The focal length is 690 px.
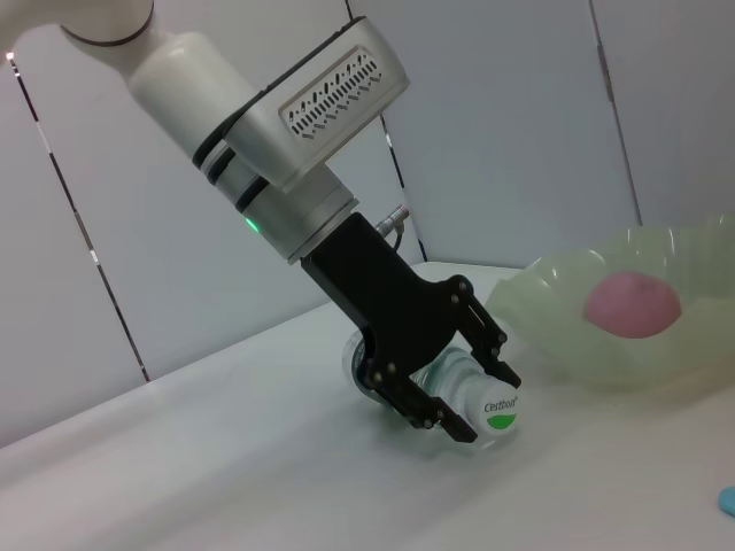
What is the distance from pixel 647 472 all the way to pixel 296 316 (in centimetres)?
59.2

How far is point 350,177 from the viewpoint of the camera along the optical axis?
921mm

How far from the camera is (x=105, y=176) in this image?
0.80m

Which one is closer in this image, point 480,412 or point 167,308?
point 480,412

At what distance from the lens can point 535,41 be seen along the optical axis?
638 millimetres

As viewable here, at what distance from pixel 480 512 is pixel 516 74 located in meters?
0.45

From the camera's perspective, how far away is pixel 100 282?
804mm

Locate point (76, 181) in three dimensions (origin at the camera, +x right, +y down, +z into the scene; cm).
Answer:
(-33.5, -10.7, 78.7)

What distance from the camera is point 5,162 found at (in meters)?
0.76

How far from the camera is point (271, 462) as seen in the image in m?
0.52

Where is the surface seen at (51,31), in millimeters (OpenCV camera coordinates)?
(-353, -268, 764)

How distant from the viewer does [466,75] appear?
2.441 ft

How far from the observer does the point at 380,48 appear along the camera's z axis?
0.34 meters

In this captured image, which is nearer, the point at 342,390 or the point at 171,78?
the point at 171,78

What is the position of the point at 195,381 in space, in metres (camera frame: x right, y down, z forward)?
(-0.198, 0.115, 0.768)

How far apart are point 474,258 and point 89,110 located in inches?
18.90

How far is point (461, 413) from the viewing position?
0.42 m

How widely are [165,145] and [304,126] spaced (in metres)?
0.54

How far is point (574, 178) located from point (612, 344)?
269 millimetres

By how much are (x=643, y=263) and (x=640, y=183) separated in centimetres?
7.3

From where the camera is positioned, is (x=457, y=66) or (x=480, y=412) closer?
(x=480, y=412)

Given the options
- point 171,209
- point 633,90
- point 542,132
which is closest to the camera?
point 633,90

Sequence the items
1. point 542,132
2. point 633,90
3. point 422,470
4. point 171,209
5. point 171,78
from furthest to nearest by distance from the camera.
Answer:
1. point 171,209
2. point 542,132
3. point 633,90
4. point 422,470
5. point 171,78
